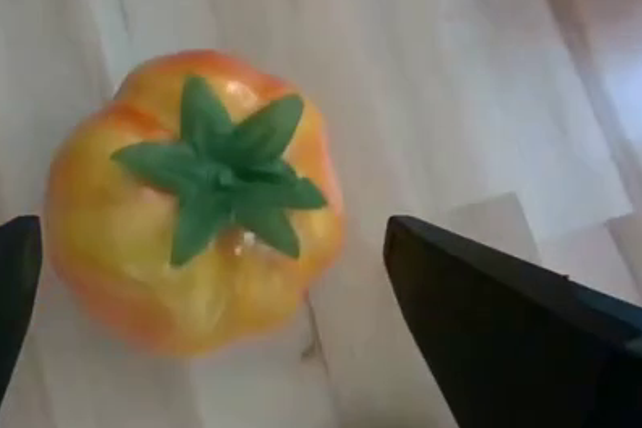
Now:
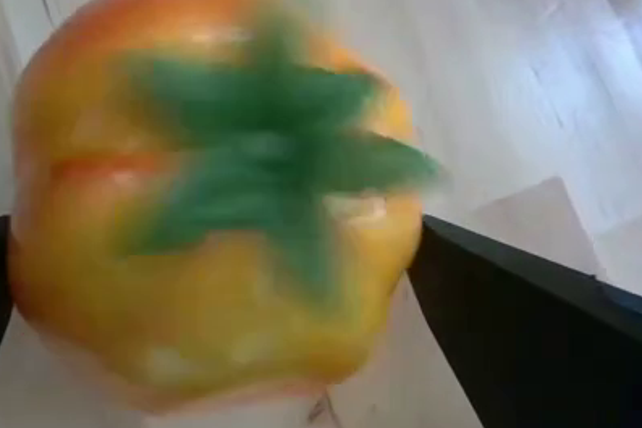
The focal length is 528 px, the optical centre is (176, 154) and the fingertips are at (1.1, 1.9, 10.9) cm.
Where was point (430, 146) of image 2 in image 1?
[413, 159]
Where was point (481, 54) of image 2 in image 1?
[460, 93]
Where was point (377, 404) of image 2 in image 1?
[354, 347]
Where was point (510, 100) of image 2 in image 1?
[479, 131]
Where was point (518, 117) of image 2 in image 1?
[486, 143]
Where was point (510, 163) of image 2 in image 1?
[478, 178]
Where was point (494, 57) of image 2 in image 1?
[469, 97]
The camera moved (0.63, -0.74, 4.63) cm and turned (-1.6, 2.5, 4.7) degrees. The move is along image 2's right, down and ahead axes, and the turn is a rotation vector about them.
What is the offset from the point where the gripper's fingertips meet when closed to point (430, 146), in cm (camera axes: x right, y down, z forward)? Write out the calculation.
In image 1: (413, 159)
Lens distortion: small
Corrected for the turn = (413, 159) rotated by (1.6, -2.5, -4.7) degrees = (385, 126)
Shift in x = 385 - 430 = -45 px
Pixels from centre = 385 - 176 = 209 px
Depth = (focal length * move right - pixels from centre * move ahead) / shift = (528 * 0.63 - 209 * 4.63) / (-45) = (332.64 - 967.67) / (-45) = -635.03 / (-45) = 14.1 cm
Right of the camera = (x - centre x) * depth / focal length = (430 - 176) * 14.1 / 528 = 6.8 cm
Down from the camera = (y - centre y) * depth / focal length = (146 - 154) * 14.1 / 528 = -0.2 cm
From the fingertips = (right, down, depth) - fingertips = (6.8, -0.2, 14.1) - (1.1, 1.9, 10.9) = (5.7, -2.1, 3.2) cm
Between the fingers? no
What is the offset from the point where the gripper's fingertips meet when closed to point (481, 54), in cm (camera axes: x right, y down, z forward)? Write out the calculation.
In image 1: (460, 93)
Lens distortion: small
Corrected for the turn = (460, 93) rotated by (1.6, -2.5, -4.7) degrees = (426, 58)
Shift in x = 426 - 481 = -55 px
Pixels from centre = 426 - 176 = 250 px
Depth = (focal length * move right - pixels from centre * move ahead) / shift = (528 * 0.63 - 250 * 4.63) / (-55) = (332.64 - 1157.5) / (-55) = -824.86 / (-55) = 15.0 cm
Right of the camera = (x - centre x) * depth / focal length = (481 - 176) * 15.0 / 528 = 8.7 cm
Down from the camera = (y - centre y) * depth / focal length = (54 - 154) * 15.0 / 528 = -2.8 cm
From the fingertips = (right, down, depth) - fingertips = (8.7, -2.8, 15.0) - (1.1, 1.9, 10.9) = (7.6, -4.7, 4.1) cm
Between the fingers? no
